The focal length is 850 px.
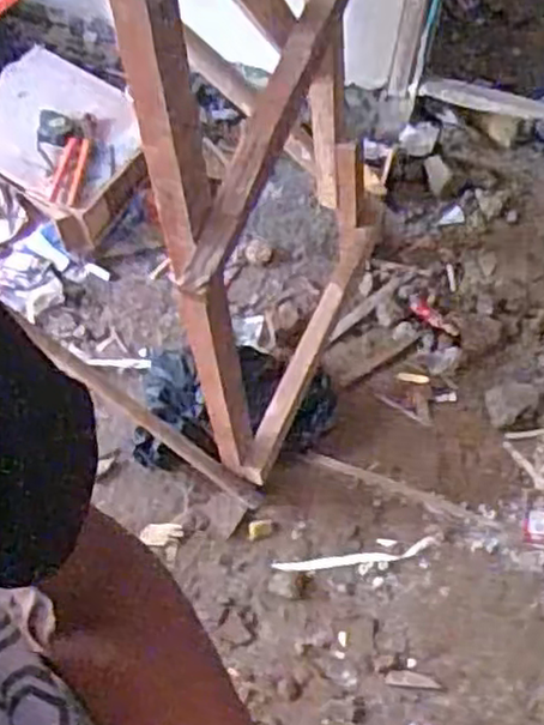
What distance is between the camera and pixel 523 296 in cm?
170.4

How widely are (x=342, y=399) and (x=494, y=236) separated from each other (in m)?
0.491

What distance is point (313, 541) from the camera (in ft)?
4.896

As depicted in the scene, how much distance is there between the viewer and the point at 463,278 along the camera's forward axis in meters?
1.734

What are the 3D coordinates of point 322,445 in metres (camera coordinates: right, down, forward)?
(0.095, 0.154, 1.577)

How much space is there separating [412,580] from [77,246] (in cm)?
92.7

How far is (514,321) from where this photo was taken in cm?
168.0

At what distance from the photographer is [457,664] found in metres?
1.385

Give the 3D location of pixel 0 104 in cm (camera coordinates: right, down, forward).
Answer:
(-53.9, -51.1, 174.1)

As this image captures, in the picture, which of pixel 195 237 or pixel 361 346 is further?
pixel 361 346

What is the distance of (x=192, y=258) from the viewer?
3.091 ft

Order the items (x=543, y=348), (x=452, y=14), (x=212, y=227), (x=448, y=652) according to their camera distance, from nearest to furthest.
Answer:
1. (x=212, y=227)
2. (x=448, y=652)
3. (x=543, y=348)
4. (x=452, y=14)

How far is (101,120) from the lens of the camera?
68.11 inches

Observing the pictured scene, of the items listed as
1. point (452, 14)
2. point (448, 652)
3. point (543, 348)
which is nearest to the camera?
point (448, 652)

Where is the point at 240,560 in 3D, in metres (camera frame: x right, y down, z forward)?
(-0.055, 0.346, 1.474)

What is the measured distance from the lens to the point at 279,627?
4.658 feet

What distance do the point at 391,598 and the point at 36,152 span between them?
108.7cm

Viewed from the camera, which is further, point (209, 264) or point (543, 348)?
point (543, 348)

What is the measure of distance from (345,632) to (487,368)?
574 mm

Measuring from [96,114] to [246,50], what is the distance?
33.4cm

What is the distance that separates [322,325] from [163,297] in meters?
0.366

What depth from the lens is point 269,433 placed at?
4.471 ft

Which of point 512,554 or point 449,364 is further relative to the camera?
point 449,364
